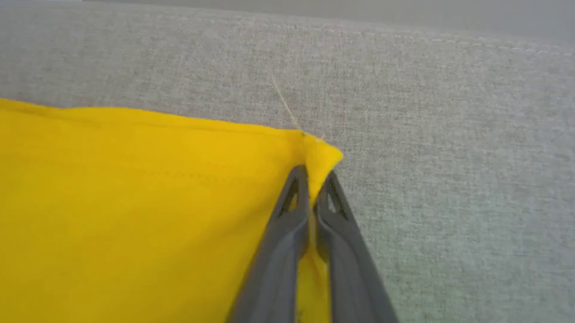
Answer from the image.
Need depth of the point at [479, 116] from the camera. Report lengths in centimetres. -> Approximately 12 cm.
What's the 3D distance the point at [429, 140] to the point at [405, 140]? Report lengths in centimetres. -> Just about 1 cm.
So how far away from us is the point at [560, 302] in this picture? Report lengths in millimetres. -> Somewhere near 118 mm.
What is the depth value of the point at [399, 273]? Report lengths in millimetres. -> Roughly 124 mm.
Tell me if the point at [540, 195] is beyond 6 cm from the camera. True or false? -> True
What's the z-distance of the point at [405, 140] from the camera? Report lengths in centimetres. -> Looks like 12 cm.
